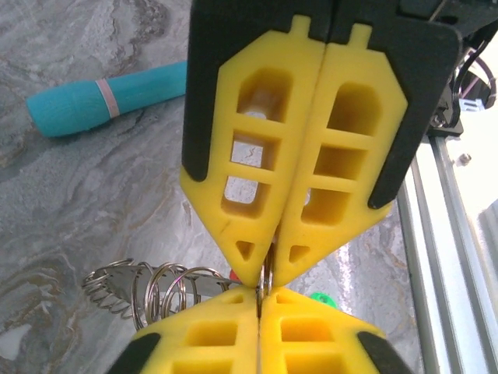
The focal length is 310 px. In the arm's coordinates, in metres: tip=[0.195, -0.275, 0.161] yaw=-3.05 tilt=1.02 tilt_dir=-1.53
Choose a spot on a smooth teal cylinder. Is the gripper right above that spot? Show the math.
Smooth teal cylinder: at (71, 108)
Going straight down, the gripper lands at: (240, 348)
Gap right in the picture ≈ -0.156 m
Gap up in the picture ≈ 0.184 m
Picture right, in the arm's axes = (cos(yaw), sin(yaw)) = (cos(-3.05), sin(-3.05)) = (-0.996, -0.091)
Picture up, in the arm's axes = (-sin(yaw), cos(yaw)) = (0.091, -0.996)
Move = gap right × picture right + gap up × picture up = -0.156 × (-0.996, -0.091) + 0.184 × (0.091, -0.996) = (0.172, -0.169) m
Goal = tip + move = (0.195, -0.275) + (0.172, -0.169) = (0.367, -0.444) m
Distance to move = √(0.172² + (-0.169)²) = 0.241 m
Lined up (within 0.02 m)? 0.241 ≥ 0.02, so no
